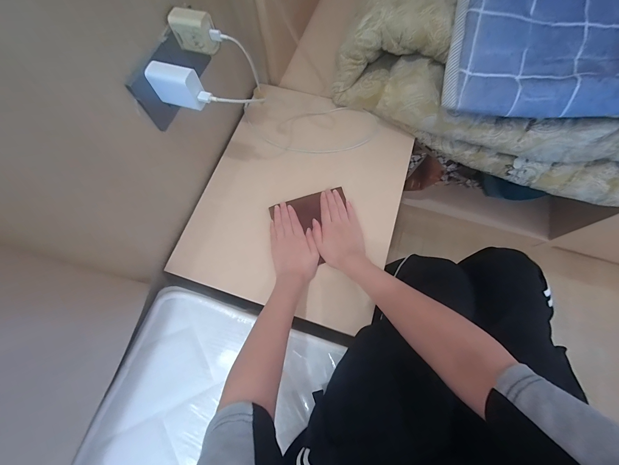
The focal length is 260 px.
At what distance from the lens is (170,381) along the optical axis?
43.3 cm

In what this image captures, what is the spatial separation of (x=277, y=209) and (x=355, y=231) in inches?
6.32

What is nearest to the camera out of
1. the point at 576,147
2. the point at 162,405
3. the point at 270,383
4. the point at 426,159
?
the point at 270,383

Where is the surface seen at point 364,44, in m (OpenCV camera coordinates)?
(0.102, -0.348, 0.491)

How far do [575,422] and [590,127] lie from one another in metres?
0.531

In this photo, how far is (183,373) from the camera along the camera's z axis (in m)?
0.439

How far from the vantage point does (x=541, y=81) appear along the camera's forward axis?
0.420 m

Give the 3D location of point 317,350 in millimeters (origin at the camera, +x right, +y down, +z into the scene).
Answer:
(14, 204, 457)

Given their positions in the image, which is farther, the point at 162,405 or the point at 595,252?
the point at 595,252

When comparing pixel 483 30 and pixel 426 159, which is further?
pixel 426 159

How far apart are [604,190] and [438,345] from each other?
55.4cm

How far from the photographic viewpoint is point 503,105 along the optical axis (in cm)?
44.4

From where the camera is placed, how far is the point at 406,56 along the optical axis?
0.526 metres

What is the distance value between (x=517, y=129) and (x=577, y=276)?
2.907ft

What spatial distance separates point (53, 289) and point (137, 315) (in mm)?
149

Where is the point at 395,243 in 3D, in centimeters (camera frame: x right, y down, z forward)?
(33.6, 4.2, 103.0)

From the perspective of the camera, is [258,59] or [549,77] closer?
[549,77]

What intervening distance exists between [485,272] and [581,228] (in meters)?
1.361

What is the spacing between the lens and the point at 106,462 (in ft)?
1.281

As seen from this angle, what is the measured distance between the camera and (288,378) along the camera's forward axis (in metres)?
0.439

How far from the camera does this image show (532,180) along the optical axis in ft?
1.920

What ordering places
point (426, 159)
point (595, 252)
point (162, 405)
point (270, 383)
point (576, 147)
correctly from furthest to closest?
1. point (595, 252)
2. point (426, 159)
3. point (576, 147)
4. point (162, 405)
5. point (270, 383)

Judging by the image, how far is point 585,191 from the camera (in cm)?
55.1
